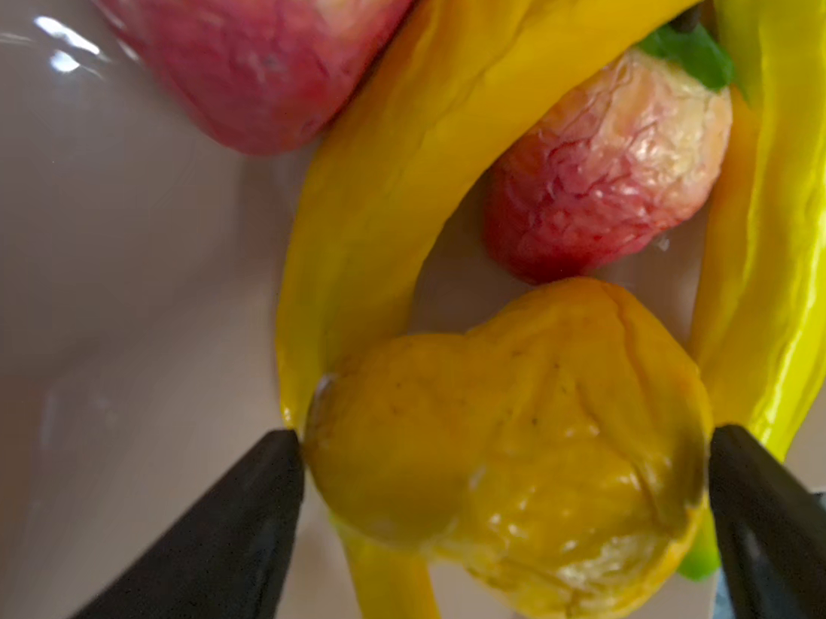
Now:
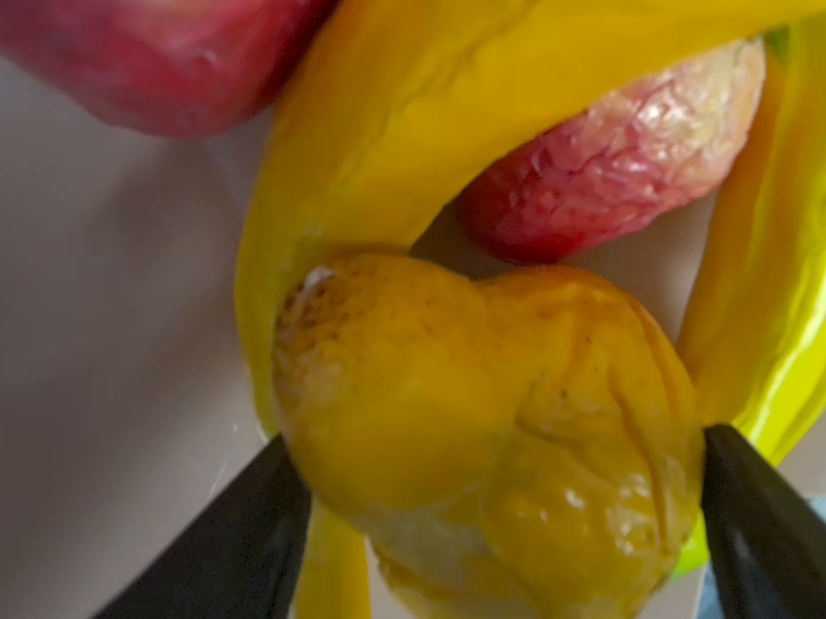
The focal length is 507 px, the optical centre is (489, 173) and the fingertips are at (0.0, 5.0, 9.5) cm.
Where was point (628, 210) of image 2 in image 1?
[626, 231]
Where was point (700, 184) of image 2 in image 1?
[683, 206]
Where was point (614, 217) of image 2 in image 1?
[614, 238]
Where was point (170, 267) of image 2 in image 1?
[254, 274]
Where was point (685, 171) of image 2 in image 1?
[670, 194]
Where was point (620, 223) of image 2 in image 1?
[620, 243]
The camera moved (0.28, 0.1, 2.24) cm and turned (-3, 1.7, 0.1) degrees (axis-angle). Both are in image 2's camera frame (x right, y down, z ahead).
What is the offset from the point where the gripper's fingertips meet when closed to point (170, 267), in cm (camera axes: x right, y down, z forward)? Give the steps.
In image 1: (254, 274)
Lens distortion: small
Corrected for the turn = (254, 274) rotated by (3, -1.7, -0.1) degrees = (238, 248)
Disparity in x = 238 - 170 = 68 px
Pixels from centre = 238 - 489 = -251 px
Depth = (focal length * move right - pixels from centre * move ahead) / disparity = (507 * 0.28 - (-251) * 2.24) / 68 = (141.96 - (-562.24)) / 68 = 704.2 / 68 = 10.4 cm
Right of the camera = (x - centre x) * depth / focal length = (170 - 489) * 10.4 / 507 = -6.5 cm
Down from the camera = (y - centre y) * depth / focal length = (267 - 173) * 10.4 / 507 = 1.9 cm
Offset = (right, down, depth) - fingertips = (-6.5, 1.9, 10.4) - (0.0, 5.0, 9.5) = (-6.5, -3.1, 0.9) cm
Between the fingers? no
